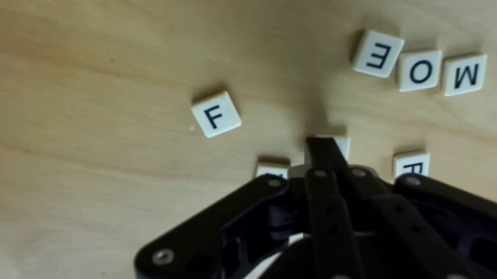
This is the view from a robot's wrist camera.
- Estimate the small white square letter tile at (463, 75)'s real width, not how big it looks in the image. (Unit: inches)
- Approximately 0.8 inches.
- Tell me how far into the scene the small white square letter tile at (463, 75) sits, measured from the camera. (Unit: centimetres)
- Approximately 16.1 centimetres.
